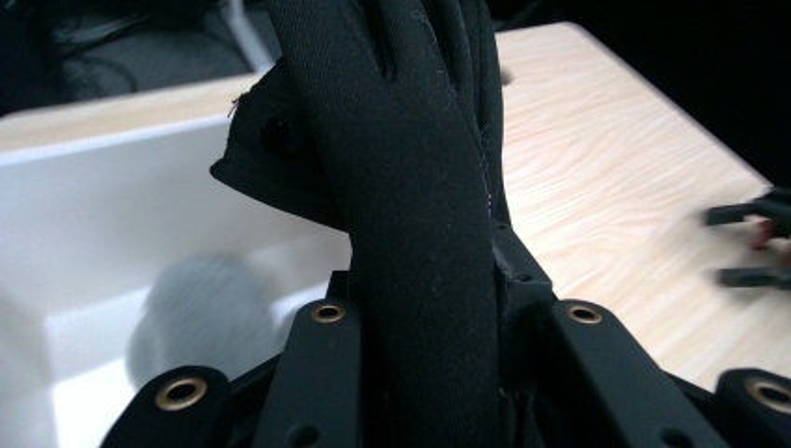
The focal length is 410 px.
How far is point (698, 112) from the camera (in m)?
0.73
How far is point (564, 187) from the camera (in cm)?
46.2
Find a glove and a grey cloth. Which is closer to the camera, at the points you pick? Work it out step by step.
Glove: at (411, 187), depth ≈ 7.0 cm
Grey cloth: at (194, 308), depth ≈ 30.3 cm
Compare the depths: 7.0 < 30.3
Closer: glove
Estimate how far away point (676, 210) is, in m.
0.48
